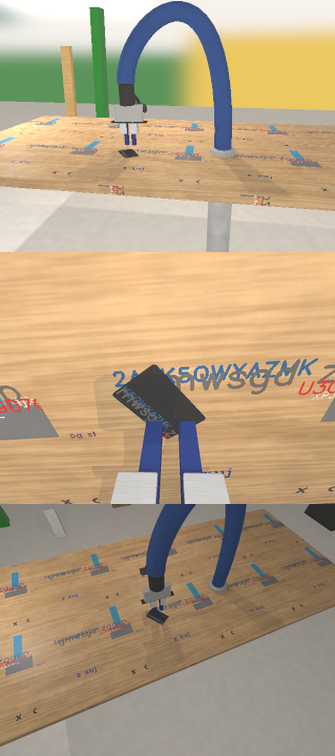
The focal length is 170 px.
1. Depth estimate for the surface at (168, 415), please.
18.3 cm.
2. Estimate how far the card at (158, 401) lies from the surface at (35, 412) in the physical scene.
12.6 cm.
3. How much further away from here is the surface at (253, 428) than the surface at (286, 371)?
4.1 cm.
